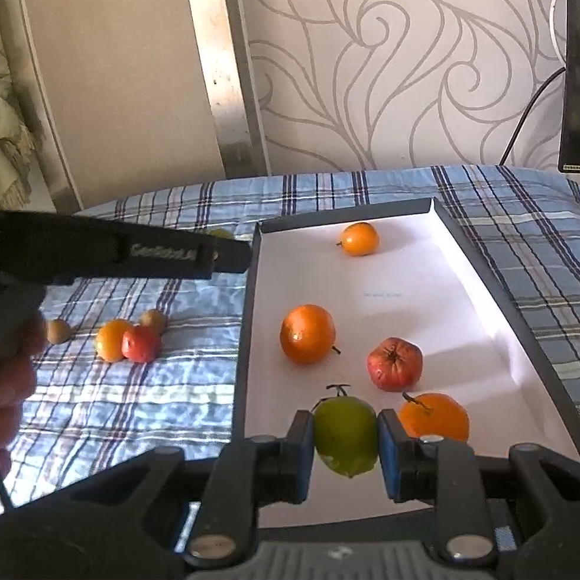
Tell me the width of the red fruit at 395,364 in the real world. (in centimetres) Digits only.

3.2

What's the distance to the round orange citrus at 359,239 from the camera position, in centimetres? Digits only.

39.4

